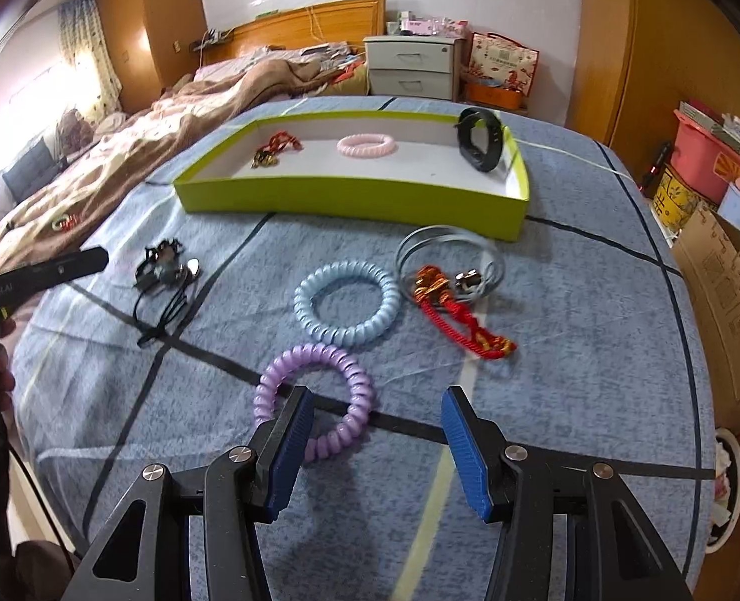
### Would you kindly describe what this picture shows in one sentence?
A black gripper with blue inner pads faces a table covered in blue striped cloth, where coiled rings, corded trinkets and a shallow green-edged tray are laid out in a bedroom.

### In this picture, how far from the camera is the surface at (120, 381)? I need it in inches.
In this image, the depth of the surface at (120, 381) is roughly 5.2 inches.

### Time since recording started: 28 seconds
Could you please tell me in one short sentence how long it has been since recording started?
It has been 28 seconds since recording started.

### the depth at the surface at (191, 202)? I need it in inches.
The picture puts the surface at (191, 202) at a depth of 8.9 inches.

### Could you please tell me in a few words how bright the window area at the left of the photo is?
Very bright and overexposed

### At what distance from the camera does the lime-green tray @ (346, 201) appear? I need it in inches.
From the lens, the lime-green tray @ (346, 201) is about 7.6 inches away.

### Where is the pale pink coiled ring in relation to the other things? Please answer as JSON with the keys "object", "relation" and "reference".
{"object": "pale pink coiled ring", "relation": "in", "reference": "lime-green tray"}

